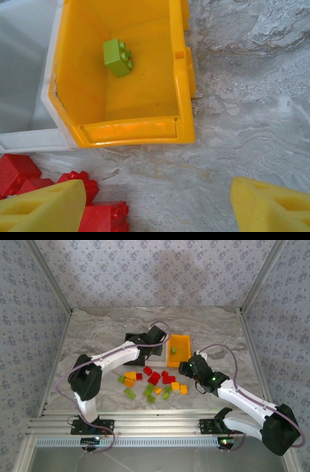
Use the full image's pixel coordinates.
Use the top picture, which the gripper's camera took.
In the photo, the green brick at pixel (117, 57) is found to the left of the gripper.
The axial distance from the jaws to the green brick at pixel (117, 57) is 15 centimetres.
